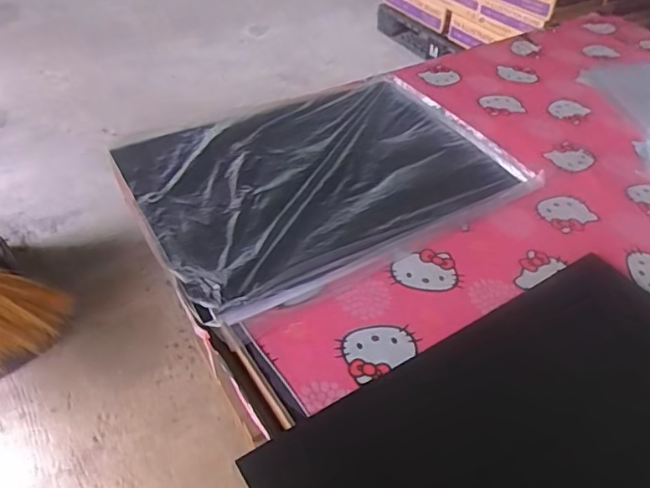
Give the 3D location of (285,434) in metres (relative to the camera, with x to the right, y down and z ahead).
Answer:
(-0.038, 0.183, 0.527)

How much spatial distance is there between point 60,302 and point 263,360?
130.9cm

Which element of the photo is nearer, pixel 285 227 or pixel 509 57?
pixel 285 227

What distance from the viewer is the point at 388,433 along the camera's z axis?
1.826 ft

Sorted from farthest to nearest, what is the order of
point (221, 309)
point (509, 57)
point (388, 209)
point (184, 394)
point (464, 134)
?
point (184, 394) > point (509, 57) > point (464, 134) > point (388, 209) > point (221, 309)

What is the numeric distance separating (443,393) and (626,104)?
0.767 metres

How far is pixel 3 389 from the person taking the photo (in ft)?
5.447

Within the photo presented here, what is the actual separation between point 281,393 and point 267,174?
373 mm

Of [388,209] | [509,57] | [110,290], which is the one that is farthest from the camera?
[110,290]

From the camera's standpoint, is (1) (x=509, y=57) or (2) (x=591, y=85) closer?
(2) (x=591, y=85)

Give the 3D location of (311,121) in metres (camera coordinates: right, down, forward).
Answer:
(-0.023, -0.209, 0.935)

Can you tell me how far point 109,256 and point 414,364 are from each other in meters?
1.631

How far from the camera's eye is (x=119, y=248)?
1.992 meters

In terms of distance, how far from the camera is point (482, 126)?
3.206ft

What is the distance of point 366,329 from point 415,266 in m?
0.120

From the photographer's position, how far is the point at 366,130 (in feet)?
3.032

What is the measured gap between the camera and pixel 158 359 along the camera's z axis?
5.556 ft

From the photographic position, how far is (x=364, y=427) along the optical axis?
0.553 meters

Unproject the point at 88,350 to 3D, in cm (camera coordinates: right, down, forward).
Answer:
(-73.8, 33.2, 176.8)

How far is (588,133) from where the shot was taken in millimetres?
953

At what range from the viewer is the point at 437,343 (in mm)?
599

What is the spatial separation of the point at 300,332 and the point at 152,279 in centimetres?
138.0
